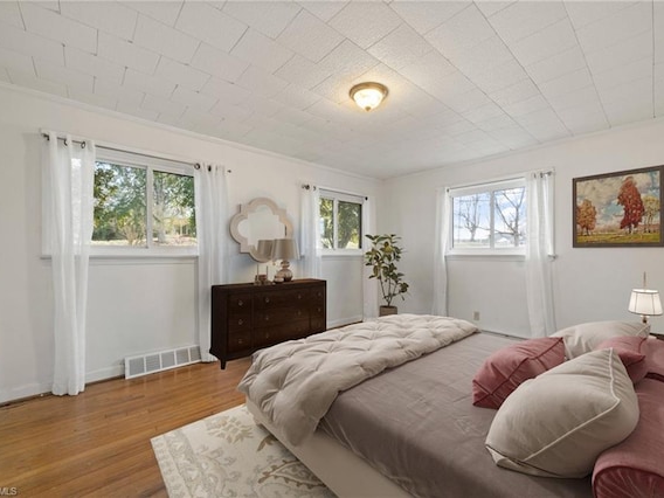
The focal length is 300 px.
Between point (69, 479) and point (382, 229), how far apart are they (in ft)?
15.7

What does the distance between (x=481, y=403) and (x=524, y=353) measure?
297 mm

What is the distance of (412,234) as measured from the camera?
16.6 ft

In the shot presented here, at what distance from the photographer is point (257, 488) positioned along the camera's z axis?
1.58 metres

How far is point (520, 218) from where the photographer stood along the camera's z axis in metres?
3.97

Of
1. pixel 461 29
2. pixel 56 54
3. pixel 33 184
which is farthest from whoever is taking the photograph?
pixel 33 184

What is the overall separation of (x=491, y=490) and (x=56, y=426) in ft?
9.06

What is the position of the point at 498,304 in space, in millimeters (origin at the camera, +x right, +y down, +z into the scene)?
(2243, 747, 4023)

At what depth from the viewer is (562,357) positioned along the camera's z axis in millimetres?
1399

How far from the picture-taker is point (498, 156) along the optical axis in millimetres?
4032

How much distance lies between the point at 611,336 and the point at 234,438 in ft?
7.24

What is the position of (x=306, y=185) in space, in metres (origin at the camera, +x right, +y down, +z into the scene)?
(-0.35, -0.91, 4.39)

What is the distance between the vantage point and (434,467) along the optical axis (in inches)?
39.5

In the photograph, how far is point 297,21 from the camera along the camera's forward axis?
175 centimetres

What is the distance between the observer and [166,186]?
3382 millimetres

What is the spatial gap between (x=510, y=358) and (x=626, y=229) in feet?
9.85

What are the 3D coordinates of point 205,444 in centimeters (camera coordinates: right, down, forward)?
(-79, 123, 194)

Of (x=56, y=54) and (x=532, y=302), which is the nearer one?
(x=56, y=54)

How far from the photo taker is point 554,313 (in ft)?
11.7

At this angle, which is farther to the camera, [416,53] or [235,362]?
[235,362]

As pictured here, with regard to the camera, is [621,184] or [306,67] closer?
[306,67]

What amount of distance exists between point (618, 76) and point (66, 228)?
4.57 meters

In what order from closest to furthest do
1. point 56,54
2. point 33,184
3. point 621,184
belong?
1. point 56,54
2. point 33,184
3. point 621,184
